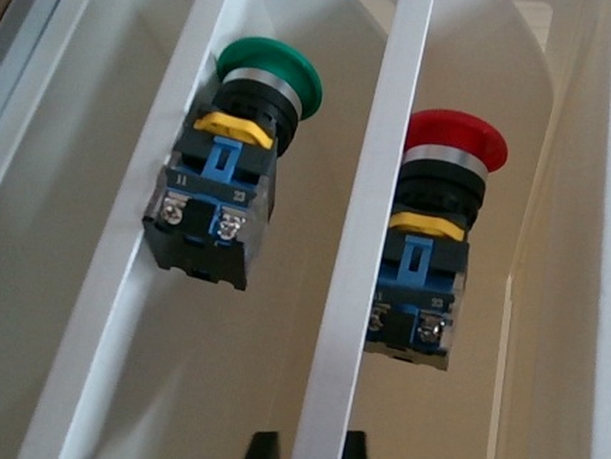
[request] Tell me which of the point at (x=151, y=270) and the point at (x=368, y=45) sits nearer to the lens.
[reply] point at (x=151, y=270)
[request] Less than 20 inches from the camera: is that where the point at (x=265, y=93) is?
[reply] Yes
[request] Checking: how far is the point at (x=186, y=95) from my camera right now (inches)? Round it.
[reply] 7
